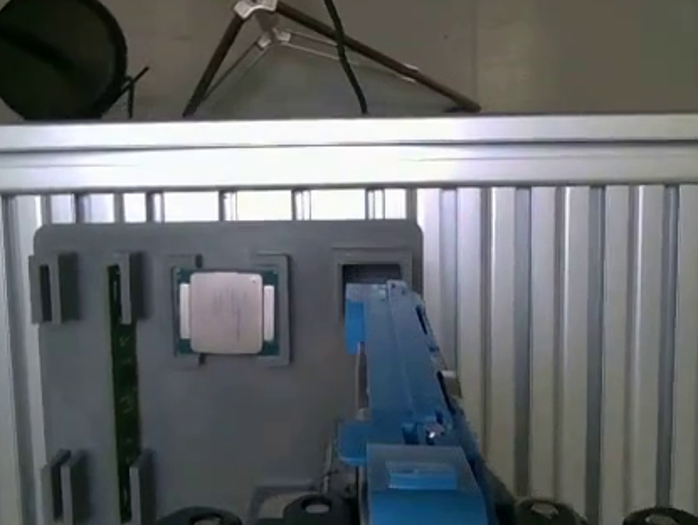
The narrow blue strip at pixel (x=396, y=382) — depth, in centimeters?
About 15.2 cm.

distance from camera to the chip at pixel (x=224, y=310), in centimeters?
About 33.8 cm.

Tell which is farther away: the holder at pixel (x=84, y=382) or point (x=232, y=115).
Point (x=232, y=115).

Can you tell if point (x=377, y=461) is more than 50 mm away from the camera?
Yes.

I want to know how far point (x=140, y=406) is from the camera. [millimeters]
About 356 mm.

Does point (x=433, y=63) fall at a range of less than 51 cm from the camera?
No.

